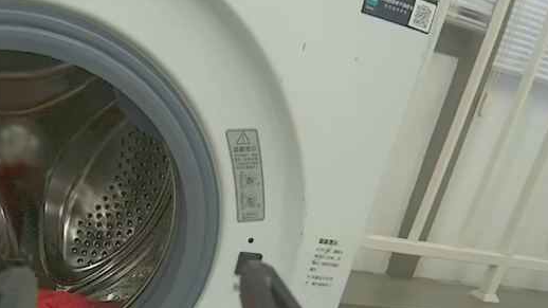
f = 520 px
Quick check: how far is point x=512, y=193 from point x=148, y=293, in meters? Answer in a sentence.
The distance from point x=512, y=193 to point x=148, y=293 is 1.793 m.

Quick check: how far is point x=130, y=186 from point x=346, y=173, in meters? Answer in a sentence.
The distance from point x=130, y=186 to point x=346, y=173 is 0.397 m.

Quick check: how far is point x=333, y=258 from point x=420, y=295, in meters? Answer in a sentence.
The distance from point x=333, y=258 to point x=420, y=295 is 1.459 m.

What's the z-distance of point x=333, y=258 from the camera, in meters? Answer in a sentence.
Seen from the camera, point x=333, y=258 lies at a depth of 0.467 m.

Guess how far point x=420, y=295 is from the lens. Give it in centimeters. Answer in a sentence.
The estimated depth of point x=420, y=295 from the camera is 180.8 cm.

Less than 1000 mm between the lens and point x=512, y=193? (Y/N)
N.

